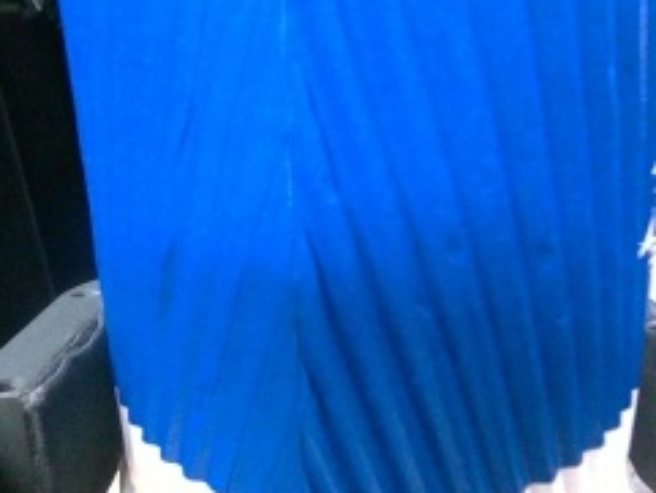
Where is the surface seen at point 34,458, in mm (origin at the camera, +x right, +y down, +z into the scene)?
(-34, 24, 66)

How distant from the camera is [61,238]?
125.7cm

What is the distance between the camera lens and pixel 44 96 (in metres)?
1.18

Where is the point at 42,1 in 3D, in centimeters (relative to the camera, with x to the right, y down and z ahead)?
(-53.5, -45.8, 111.4)

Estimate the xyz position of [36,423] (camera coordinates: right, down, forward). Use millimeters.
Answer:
(-33, 20, 65)

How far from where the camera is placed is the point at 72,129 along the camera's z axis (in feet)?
4.01

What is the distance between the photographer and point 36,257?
122.7 cm

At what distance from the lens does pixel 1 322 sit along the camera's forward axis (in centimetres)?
116.6

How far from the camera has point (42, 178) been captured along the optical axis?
3.969 ft

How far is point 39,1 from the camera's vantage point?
43.76 inches

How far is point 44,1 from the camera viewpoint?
111.5cm

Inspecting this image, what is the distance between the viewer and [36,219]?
1.22 meters
